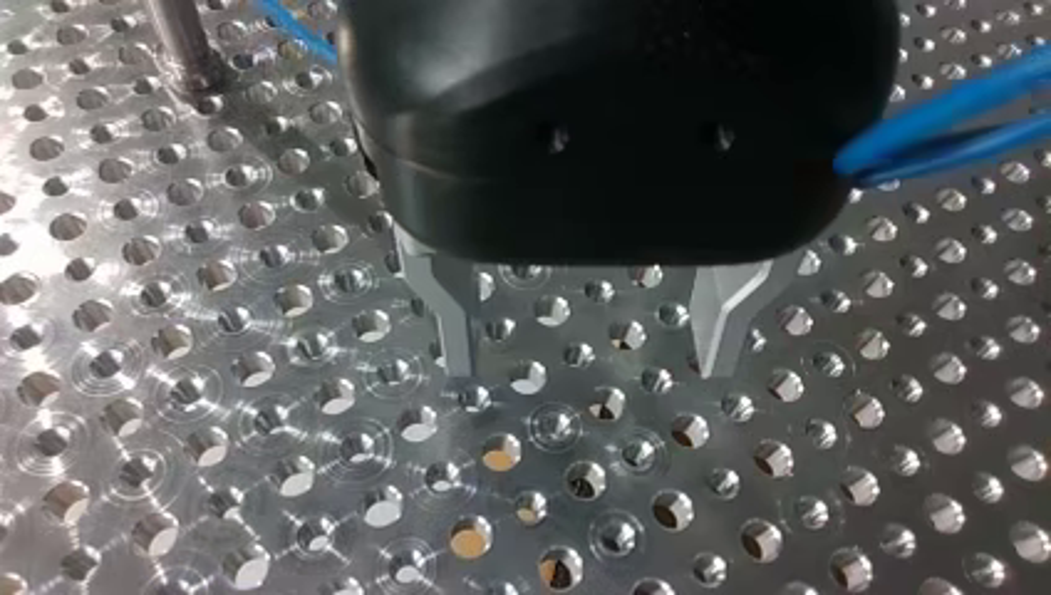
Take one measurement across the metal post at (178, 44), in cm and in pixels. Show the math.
Real span ≈ 1.2 cm
Edges: (161, 49), (207, 37)
Apparent span = √((207 − 161)² + (49 − 37)²) = 48 px
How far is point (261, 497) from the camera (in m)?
0.160
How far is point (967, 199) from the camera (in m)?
0.225
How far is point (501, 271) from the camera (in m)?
0.195
